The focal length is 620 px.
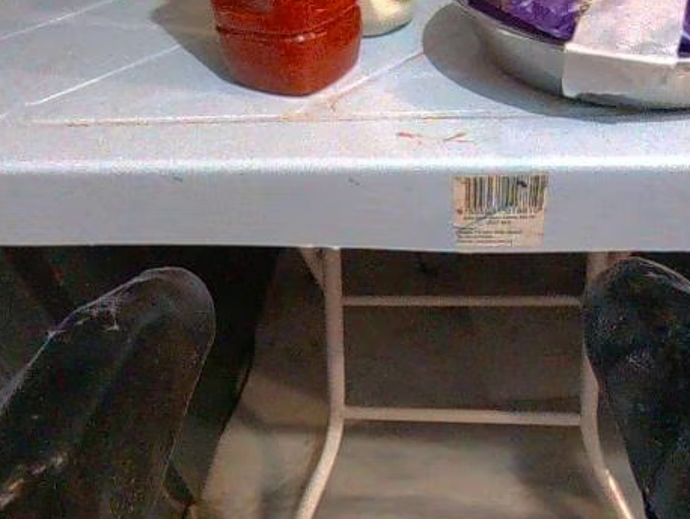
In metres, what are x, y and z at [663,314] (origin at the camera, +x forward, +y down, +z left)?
(0.080, 0.007, -0.042)

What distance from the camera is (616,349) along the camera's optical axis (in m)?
0.09

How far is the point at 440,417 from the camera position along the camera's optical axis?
31.42 inches

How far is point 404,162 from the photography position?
0.720 feet

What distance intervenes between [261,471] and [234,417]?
0.12 m

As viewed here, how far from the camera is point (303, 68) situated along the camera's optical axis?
0.26 metres

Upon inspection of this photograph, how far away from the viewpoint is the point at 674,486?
0.07 meters

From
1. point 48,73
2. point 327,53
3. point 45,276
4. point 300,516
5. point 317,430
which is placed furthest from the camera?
point 317,430

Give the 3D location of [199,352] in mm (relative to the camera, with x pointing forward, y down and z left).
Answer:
(96, 15, 23)

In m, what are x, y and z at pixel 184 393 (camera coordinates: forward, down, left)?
(0.089, 0.019, 0.023)

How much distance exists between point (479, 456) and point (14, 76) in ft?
2.57

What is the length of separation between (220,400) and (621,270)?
939 millimetres

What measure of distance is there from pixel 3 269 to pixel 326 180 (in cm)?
36.8

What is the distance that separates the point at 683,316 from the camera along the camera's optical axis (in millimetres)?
78

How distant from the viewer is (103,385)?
0.07 meters

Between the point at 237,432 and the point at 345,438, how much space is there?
0.18 meters

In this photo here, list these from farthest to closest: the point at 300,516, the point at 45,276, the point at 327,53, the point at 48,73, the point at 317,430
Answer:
1. the point at 317,430
2. the point at 300,516
3. the point at 45,276
4. the point at 48,73
5. the point at 327,53

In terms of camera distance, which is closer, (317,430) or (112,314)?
(112,314)

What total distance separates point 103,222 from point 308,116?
9.4 cm

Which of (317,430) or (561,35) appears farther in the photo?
(317,430)

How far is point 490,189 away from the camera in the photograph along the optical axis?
0.22 m

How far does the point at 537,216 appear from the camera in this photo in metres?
0.22

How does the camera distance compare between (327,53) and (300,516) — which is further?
(300,516)
